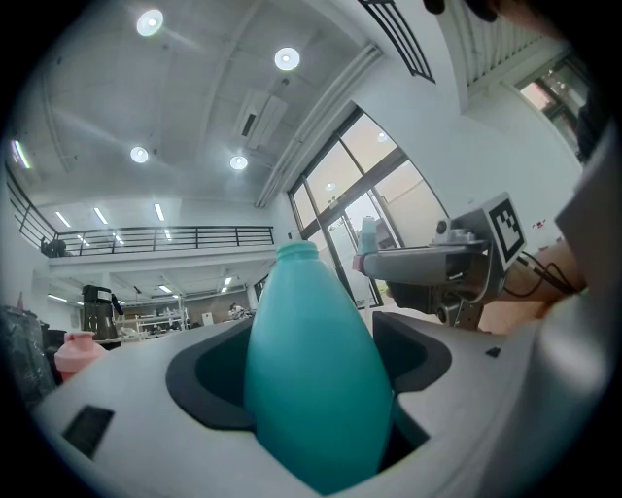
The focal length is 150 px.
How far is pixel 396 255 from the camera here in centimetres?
11.4

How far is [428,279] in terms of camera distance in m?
0.104

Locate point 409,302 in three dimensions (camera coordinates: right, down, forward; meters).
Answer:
(0.121, 0.071, 0.158)

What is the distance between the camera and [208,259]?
321.3 cm

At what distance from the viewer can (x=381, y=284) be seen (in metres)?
3.031

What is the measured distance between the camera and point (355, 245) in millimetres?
3302

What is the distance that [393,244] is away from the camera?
8.836 feet

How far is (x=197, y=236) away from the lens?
331.4 centimetres

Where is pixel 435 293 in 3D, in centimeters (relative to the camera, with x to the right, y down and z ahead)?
(14.5, 5.5, 13.9)

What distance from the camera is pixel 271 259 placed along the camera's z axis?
4.241m

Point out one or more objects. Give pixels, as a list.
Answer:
- bottle [312,379]
